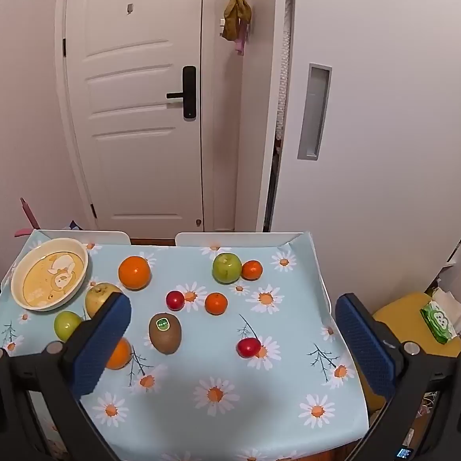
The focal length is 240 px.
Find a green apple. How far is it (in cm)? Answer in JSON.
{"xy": [227, 265], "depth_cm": 41.5}
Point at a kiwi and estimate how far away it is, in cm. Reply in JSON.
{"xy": [166, 333], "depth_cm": 31.4}
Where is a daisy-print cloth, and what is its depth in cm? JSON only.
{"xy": [201, 406], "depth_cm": 25.9}
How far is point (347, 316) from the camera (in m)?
0.092
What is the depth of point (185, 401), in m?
0.263
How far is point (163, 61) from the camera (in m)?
0.943
